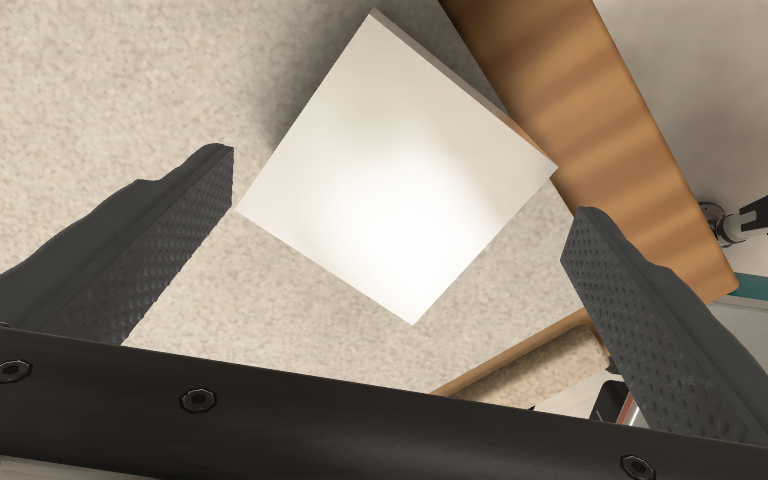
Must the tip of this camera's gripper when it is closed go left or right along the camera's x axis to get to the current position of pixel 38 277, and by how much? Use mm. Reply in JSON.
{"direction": "left", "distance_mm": 74}

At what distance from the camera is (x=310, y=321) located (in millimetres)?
369

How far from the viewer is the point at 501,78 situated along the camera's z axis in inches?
12.37

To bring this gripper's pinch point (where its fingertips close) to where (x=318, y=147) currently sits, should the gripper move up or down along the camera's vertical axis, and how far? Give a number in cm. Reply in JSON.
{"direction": "up", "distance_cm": 2.6}

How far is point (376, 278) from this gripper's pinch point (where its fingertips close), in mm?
58

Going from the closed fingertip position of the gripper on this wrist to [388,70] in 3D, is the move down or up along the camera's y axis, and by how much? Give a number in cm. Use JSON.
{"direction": "up", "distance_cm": 5.4}

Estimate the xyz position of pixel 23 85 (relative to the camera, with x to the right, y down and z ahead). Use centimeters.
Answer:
(-20.1, -8.6, 30.5)

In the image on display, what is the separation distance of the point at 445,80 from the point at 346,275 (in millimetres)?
98

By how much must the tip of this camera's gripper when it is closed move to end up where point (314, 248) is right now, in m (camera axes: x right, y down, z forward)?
(-0.039, 0.017, 0.041)

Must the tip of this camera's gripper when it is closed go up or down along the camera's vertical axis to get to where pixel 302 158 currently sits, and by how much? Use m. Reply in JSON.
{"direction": "up", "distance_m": 0.021}

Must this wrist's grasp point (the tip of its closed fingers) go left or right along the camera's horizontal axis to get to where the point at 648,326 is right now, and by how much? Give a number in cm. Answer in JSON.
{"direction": "right", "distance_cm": 6.2}

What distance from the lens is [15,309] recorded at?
0.097 m

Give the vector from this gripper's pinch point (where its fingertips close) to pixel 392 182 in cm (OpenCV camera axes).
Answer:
(-0.3, -1.2, 2.8)

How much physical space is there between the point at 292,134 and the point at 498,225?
0.321 feet

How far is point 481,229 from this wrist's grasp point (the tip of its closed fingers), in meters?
0.053

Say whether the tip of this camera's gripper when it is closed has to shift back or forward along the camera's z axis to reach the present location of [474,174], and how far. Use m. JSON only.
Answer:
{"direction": "forward", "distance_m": 0.026}

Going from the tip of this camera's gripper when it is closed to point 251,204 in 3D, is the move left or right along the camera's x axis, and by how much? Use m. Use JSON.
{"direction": "left", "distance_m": 0.065}

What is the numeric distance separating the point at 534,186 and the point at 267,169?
11.5cm

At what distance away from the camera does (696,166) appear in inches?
42.54

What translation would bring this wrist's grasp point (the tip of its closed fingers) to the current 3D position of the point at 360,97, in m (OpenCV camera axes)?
(-0.016, -0.044, 0.013)
